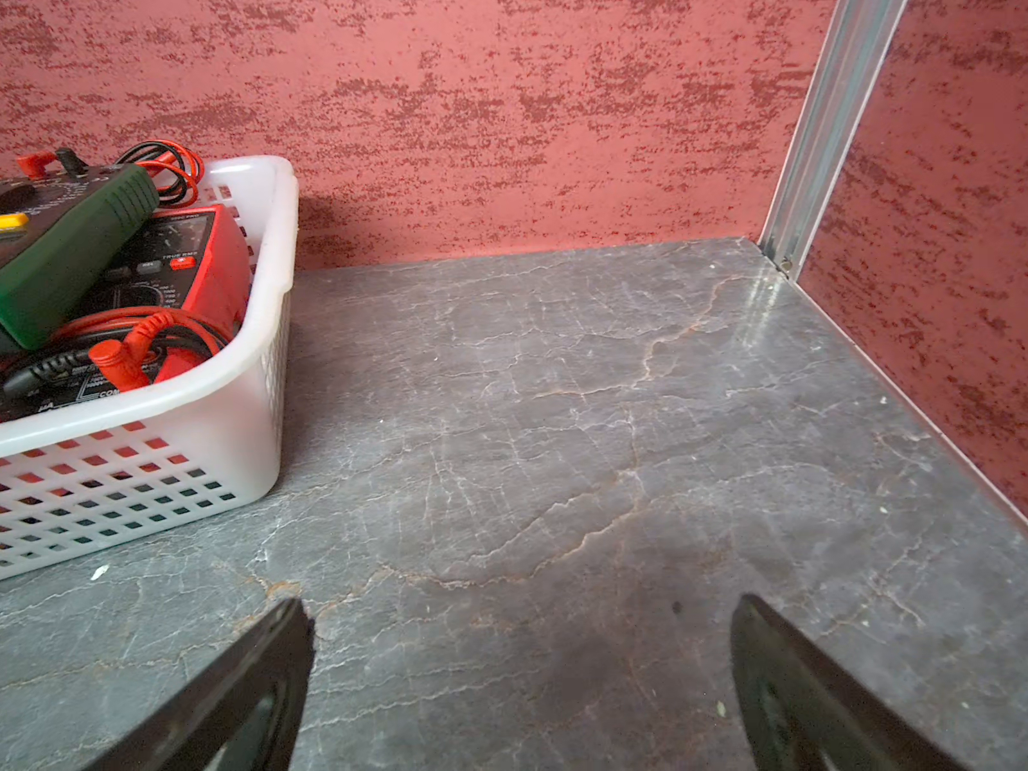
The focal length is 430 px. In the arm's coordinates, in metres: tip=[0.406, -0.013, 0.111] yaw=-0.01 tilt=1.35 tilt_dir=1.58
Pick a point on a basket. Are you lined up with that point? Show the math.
Basket: pixel (104, 493)
Where the gripper would land if it went straight down: (534, 751)
Error right in the picture ≈ -0.178 m
Error up in the picture ≈ 0.068 m
Picture right, in the arm's axes = (cos(yaw), sin(yaw)) = (cos(-0.01), sin(-0.01)) = (1.000, -0.010)
Picture up, in the arm's axes = (-sin(yaw), cos(yaw)) = (0.010, 1.000)
Move = error right × picture right + error up × picture up = -0.178 × (1.000, -0.010) + 0.068 × (0.010, 1.000) = (-0.177, 0.070) m
Target = tip + move = (0.406, -0.013) + (-0.177, 0.070) = (0.229, 0.057) m
Distance to move = √((-0.177)² + 0.070²) = 0.190 m
Lined up (within 0.02 m)? 0.190 ≥ 0.02, so no
